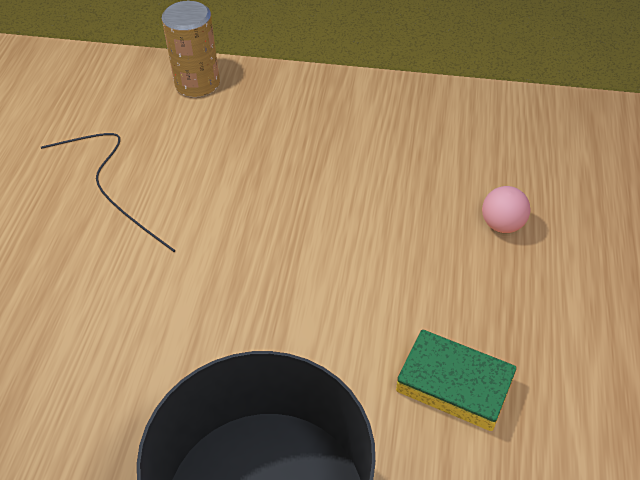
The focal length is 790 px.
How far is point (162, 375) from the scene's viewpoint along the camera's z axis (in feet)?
2.76

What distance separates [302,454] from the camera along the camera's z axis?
0.78 meters

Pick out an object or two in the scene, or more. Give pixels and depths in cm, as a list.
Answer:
- ball [506,209]: 92.2 cm

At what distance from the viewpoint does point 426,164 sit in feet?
3.42

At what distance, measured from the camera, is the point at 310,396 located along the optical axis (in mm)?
759

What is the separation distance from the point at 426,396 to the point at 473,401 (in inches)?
1.87

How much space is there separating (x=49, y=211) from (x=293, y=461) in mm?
462

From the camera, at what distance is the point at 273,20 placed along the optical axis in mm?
2335

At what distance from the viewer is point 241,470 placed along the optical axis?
0.77 meters

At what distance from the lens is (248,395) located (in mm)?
774

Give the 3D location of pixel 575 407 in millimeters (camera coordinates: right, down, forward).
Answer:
(263, 173, 810)

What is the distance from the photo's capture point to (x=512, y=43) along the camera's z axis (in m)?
2.25

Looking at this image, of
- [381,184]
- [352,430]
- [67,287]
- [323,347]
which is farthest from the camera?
[381,184]

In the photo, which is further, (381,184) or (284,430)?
(381,184)

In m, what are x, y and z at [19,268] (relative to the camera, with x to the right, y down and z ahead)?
(-0.358, 0.034, 0.936)

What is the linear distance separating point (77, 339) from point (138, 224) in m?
0.17

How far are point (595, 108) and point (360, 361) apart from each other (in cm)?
53.6

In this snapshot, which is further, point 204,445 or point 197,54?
point 197,54
